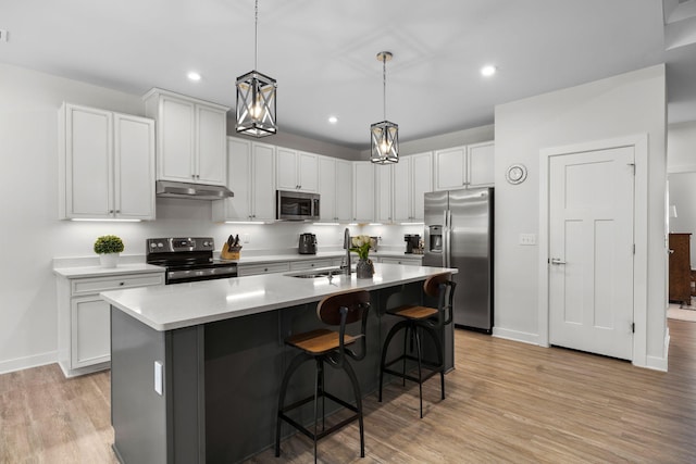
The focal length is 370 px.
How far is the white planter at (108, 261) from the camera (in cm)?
354.7
